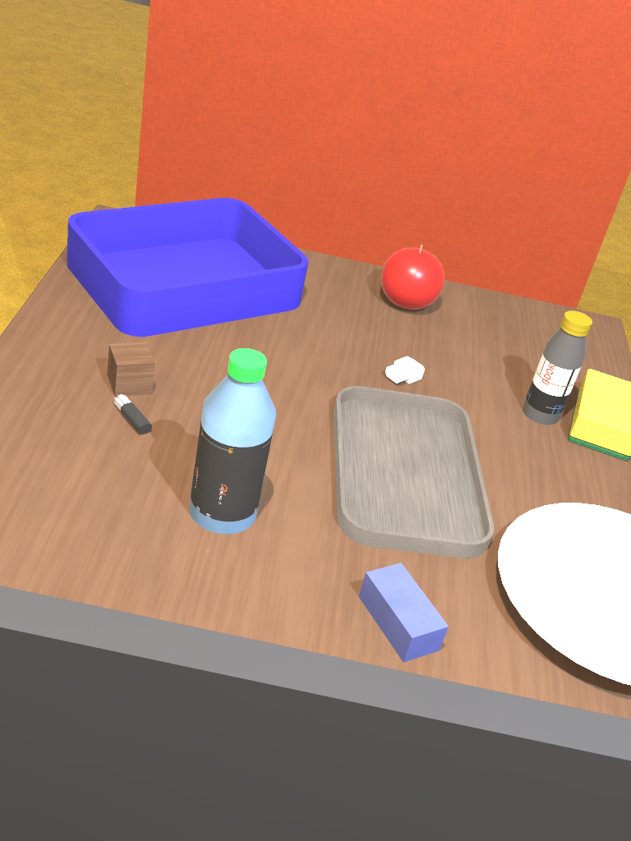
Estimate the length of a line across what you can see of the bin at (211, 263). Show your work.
Real span ~ 27.0 cm
Edge pixels: (76, 278), (304, 254)
Apparent span = sqrt((304 - 76)**2 + (278 - 254)**2) = 229 px
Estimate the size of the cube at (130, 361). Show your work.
Real span ~ 5.3 cm
Edge pixels: (130, 343), (132, 395)
Apparent span = sqrt((132 - 130)**2 + (395 - 343)**2) = 52 px
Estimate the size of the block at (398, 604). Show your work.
Real span ~ 8.0 cm
Edge pixels: (375, 570), (431, 652)
Apparent span = sqrt((431 - 375)**2 + (652 - 570)**2) = 99 px
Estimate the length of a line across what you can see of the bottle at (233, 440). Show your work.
Real span ~ 5.9 cm
Edge pixels: (199, 435), (270, 446)
Apparent span = sqrt((270 - 199)**2 + (446 - 435)**2) = 72 px
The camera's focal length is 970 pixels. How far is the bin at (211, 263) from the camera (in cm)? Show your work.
Distance = focal length * real span / apparent span = 970 * 27.0 / 229 = 114.4 cm
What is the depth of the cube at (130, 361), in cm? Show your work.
Distance = focal length * real span / apparent span = 970 * 5.3 / 52 = 98.9 cm
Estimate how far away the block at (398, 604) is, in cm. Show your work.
Distance = focal length * real span / apparent span = 970 * 8.0 / 99 = 78.4 cm
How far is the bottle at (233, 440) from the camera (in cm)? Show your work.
Distance = focal length * real span / apparent span = 970 * 5.9 / 72 = 79.5 cm
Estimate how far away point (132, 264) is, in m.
1.187
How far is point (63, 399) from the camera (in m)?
0.959
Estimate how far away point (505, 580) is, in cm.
83.5
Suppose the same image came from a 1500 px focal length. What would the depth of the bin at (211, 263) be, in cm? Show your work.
Distance = focal length * real span / apparent span = 1500 * 27.0 / 229 = 176.9 cm
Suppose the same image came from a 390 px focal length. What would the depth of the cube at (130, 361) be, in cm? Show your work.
Distance = focal length * real span / apparent span = 390 * 5.3 / 52 = 39.8 cm
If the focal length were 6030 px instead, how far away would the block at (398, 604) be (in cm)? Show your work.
Distance = focal length * real span / apparent span = 6030 * 8.0 / 99 = 487.3 cm
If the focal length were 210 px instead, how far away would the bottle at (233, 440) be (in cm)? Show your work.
Distance = focal length * real span / apparent span = 210 * 5.9 / 72 = 17.2 cm
